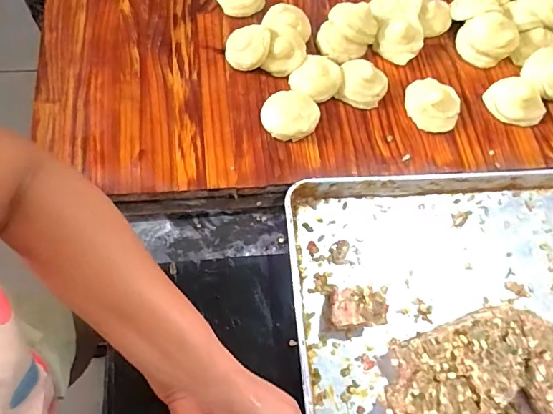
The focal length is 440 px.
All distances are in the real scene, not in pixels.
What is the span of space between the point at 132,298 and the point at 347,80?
0.51m

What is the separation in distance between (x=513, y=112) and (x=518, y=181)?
0.350ft

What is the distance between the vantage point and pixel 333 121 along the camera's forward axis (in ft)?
2.25

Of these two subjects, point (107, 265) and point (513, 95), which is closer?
point (107, 265)

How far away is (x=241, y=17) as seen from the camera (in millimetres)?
735

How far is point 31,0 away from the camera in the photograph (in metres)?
1.13

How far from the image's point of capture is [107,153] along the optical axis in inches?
24.51

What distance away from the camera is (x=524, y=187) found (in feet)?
2.29

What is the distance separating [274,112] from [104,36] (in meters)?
0.32

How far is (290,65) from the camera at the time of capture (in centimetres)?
68.6

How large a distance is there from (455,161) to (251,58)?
0.35 metres

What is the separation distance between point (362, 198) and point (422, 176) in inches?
3.56

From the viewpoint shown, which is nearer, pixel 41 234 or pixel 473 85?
pixel 41 234

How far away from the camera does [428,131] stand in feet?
2.26

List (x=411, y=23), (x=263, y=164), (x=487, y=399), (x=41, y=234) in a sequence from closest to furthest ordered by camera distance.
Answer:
(x=41, y=234) → (x=487, y=399) → (x=263, y=164) → (x=411, y=23)

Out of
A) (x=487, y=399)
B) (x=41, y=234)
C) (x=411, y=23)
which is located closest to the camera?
(x=41, y=234)

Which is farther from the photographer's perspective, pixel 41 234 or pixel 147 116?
pixel 147 116

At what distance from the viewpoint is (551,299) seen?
654 millimetres

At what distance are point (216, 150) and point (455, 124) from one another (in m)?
0.38

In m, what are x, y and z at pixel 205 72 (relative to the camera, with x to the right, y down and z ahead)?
(-0.115, -0.215, 0.686)

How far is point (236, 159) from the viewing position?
0.64m

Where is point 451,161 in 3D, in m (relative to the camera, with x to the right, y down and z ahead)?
(0.262, -0.069, 0.683)

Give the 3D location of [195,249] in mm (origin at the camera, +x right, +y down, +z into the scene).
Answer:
(-121, 63, 638)
